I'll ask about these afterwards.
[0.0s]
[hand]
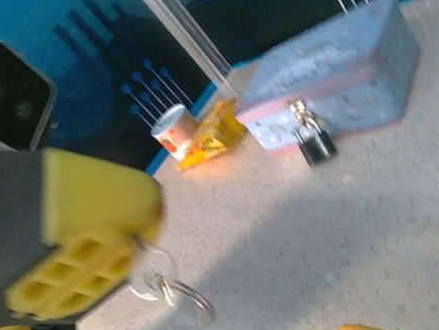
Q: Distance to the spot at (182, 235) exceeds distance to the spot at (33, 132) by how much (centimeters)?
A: 33.3cm
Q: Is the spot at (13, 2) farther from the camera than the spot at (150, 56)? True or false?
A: false
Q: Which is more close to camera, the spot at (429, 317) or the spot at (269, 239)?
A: the spot at (429, 317)
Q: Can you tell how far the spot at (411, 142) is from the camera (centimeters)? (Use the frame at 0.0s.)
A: 38.2cm
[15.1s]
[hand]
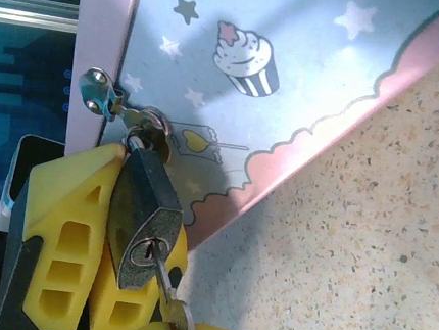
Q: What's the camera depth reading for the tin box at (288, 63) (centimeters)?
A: 9.5cm
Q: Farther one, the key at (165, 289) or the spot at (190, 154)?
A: the spot at (190, 154)
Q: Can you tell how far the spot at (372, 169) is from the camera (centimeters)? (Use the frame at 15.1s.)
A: 19.6cm
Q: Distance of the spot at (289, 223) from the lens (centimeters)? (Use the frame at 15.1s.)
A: 25.5cm
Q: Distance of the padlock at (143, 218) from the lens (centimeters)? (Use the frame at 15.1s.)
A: 10.2cm
